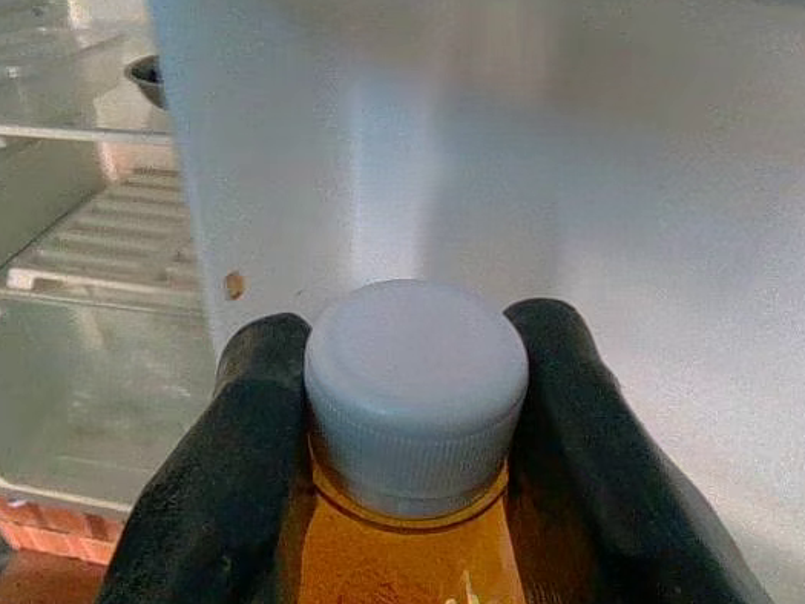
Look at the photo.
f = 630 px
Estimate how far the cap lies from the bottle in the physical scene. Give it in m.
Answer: 0.04m
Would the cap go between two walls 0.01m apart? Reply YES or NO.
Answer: NO
